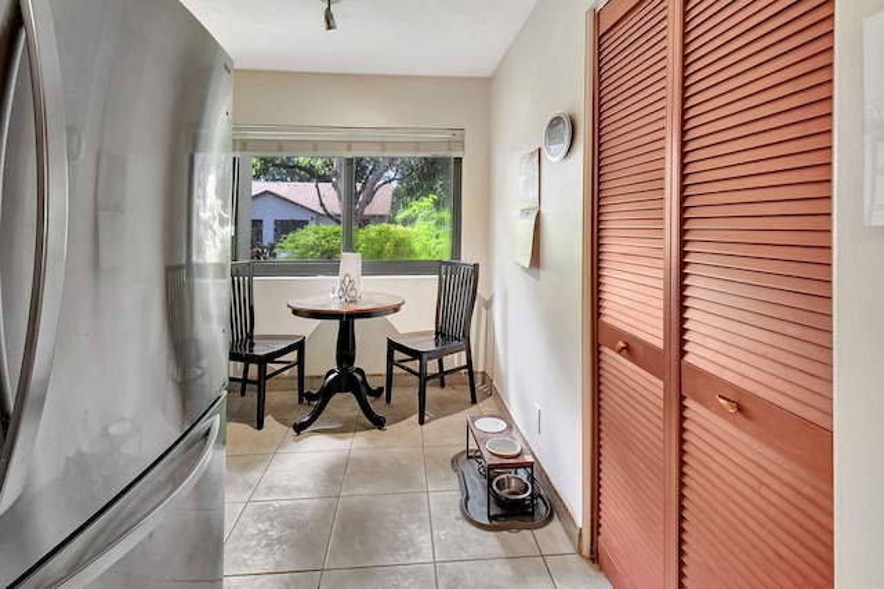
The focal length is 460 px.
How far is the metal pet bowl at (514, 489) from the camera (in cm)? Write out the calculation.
Endpoints: (491, 491), (532, 491)
Real span ≈ 18.1 cm
Span in the image = 532 − 491 = 41 px
Depth = focal length × real span / span in the image = 460 × 18.1 / 41 = 203.1 cm
